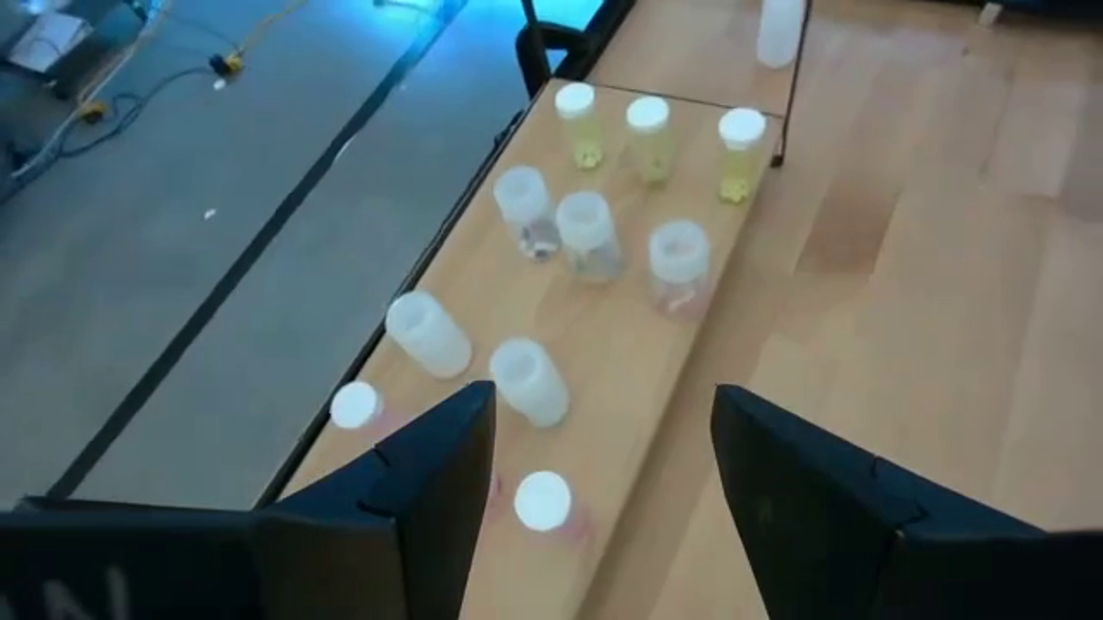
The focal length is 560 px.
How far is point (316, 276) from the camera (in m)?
1.69
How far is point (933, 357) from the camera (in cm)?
35.1
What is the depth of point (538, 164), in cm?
43.4
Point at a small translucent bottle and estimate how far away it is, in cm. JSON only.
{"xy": [583, 217], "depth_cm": 32.7}
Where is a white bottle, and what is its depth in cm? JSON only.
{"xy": [423, 328], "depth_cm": 31.9}
